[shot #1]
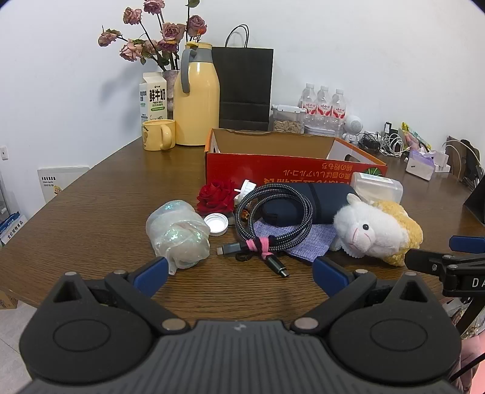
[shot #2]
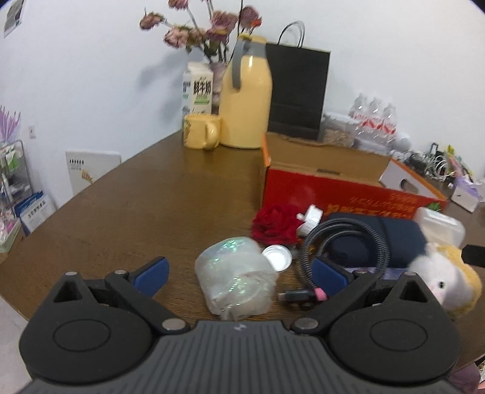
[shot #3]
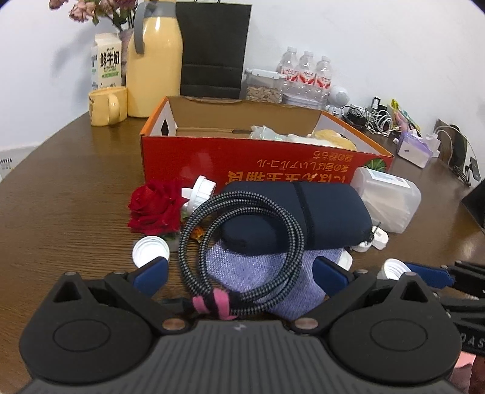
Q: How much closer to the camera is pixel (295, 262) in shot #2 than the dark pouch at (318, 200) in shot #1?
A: 0.044 m
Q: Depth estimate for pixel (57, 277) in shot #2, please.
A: About 0.171 m
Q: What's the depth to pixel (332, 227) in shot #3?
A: About 0.178 m
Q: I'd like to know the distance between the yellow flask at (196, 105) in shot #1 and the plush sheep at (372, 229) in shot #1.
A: About 0.555 m
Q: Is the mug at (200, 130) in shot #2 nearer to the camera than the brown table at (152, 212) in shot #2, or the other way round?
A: The brown table
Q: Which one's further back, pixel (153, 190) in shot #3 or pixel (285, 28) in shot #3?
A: Pixel (285, 28) in shot #3
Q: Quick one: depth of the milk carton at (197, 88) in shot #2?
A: About 0.602 m
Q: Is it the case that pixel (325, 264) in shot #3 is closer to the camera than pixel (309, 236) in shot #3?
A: Yes
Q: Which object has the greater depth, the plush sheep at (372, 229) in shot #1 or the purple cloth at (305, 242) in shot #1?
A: The purple cloth
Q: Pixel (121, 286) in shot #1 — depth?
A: About 0.077 m
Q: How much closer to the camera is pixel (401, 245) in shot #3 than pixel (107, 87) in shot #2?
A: 0.568 m
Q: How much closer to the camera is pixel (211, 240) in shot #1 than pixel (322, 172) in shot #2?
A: 0.233 m
